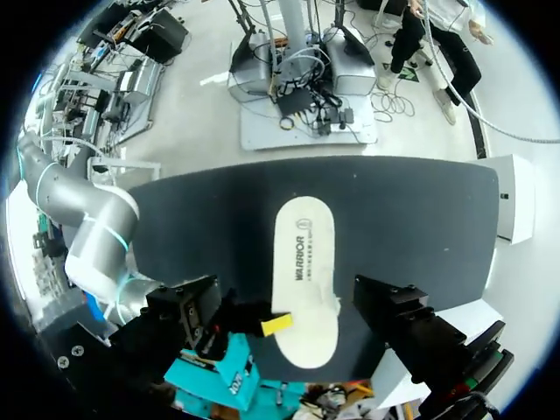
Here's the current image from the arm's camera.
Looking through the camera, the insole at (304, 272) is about 201 mm away.
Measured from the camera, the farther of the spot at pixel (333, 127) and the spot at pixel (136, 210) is the spot at pixel (333, 127).
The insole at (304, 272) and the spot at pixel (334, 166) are 226 mm apart.
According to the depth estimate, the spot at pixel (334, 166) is 343 mm from the camera.
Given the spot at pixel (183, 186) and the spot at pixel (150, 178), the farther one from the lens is the spot at pixel (150, 178).
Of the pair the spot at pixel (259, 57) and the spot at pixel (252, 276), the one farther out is the spot at pixel (259, 57).
